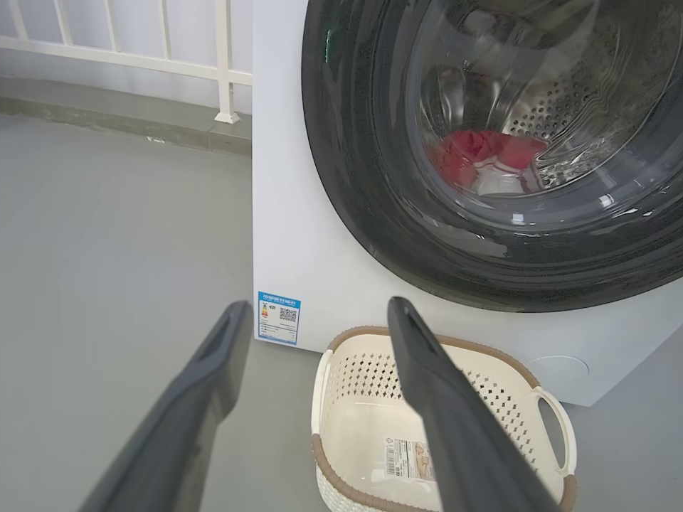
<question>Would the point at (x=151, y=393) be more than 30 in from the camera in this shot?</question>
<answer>no</answer>
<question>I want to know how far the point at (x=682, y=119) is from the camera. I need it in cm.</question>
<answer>approx. 32.6 cm</answer>
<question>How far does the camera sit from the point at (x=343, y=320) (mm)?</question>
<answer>approx. 524 mm</answer>
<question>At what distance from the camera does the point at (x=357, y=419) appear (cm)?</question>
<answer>approx. 52.0 cm</answer>
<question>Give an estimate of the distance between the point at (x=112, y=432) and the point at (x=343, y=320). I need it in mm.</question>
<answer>approx. 346 mm</answer>
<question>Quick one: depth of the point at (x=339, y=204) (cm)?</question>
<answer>approx. 36.7 cm</answer>
